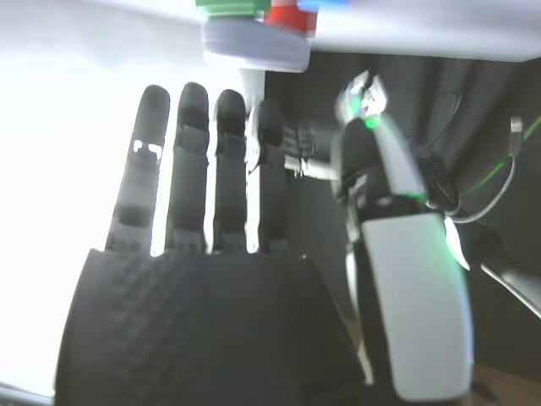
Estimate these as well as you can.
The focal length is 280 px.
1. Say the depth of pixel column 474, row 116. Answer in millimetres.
882 millimetres
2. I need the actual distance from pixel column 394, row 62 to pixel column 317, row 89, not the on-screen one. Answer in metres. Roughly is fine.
0.27 metres
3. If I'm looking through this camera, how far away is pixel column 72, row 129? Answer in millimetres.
478 millimetres
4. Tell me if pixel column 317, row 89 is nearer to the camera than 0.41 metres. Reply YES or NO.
NO
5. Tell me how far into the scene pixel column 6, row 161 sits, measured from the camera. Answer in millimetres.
438 millimetres
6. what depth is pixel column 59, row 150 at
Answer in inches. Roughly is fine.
19 inches
